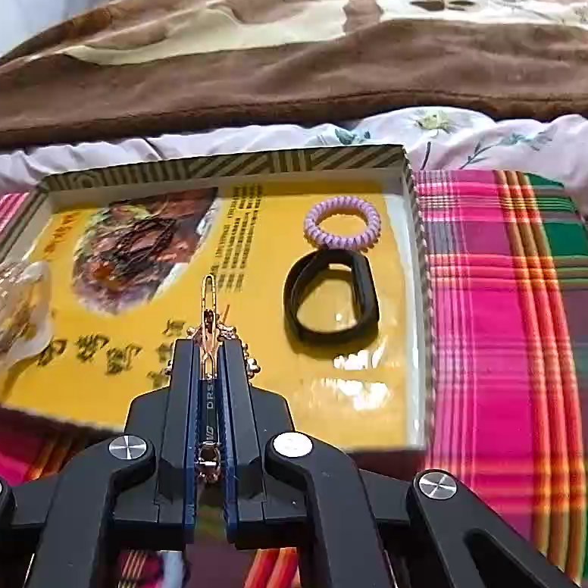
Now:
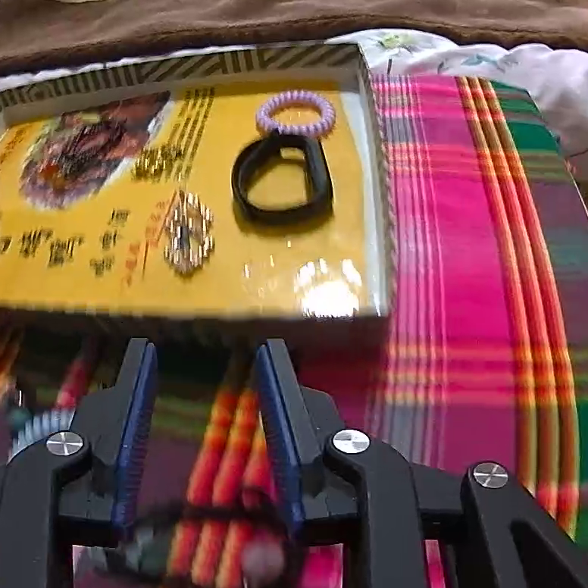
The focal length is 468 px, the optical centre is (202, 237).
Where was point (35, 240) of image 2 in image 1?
[92, 345]
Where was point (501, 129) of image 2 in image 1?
[537, 231]
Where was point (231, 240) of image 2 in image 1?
[283, 359]
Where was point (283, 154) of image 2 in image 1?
[331, 268]
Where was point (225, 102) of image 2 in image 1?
[273, 203]
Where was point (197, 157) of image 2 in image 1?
[248, 266]
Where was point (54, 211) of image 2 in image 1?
[109, 315]
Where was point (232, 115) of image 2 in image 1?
[280, 218]
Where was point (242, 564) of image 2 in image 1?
out of view
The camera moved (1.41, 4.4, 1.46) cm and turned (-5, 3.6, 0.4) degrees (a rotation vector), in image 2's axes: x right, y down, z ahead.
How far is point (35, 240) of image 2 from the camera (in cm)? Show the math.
Same point in image 1: (92, 345)
Lens distortion: too large to triangulate
Estimated depth: about 28.3 cm
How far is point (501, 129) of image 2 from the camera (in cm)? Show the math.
Same point in image 1: (537, 231)
Lens distortion: too large to triangulate
Estimated depth: about 26.2 cm
